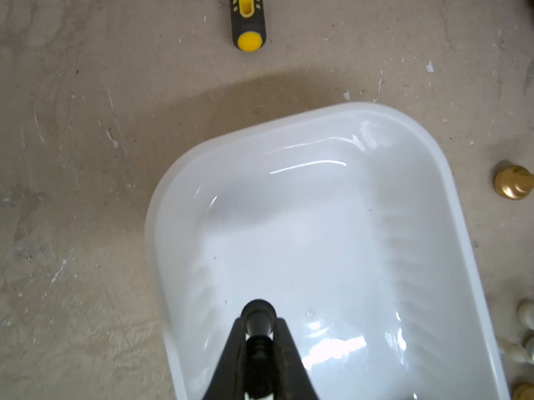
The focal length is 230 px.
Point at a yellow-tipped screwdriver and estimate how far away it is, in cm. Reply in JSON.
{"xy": [247, 25], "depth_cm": 16.2}
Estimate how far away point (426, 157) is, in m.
0.120
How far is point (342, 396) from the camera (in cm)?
17.8
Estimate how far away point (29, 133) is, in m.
0.187
